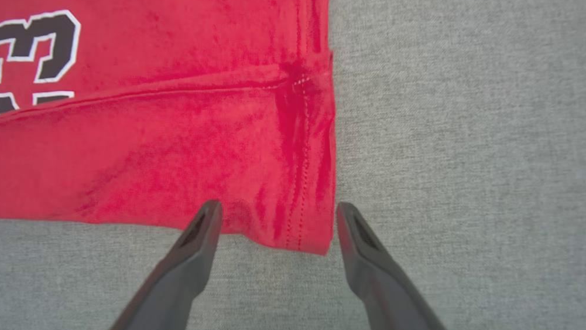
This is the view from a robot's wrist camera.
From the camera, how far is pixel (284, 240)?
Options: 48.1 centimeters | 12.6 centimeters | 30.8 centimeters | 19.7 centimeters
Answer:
12.6 centimeters
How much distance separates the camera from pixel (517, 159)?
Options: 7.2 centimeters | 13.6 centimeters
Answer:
13.6 centimeters
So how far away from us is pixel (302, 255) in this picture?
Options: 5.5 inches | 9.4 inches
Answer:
5.5 inches
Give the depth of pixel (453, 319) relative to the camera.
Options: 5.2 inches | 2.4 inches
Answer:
5.2 inches
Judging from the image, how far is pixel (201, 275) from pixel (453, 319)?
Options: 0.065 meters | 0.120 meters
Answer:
0.120 meters
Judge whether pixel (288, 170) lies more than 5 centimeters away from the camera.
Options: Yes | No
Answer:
Yes
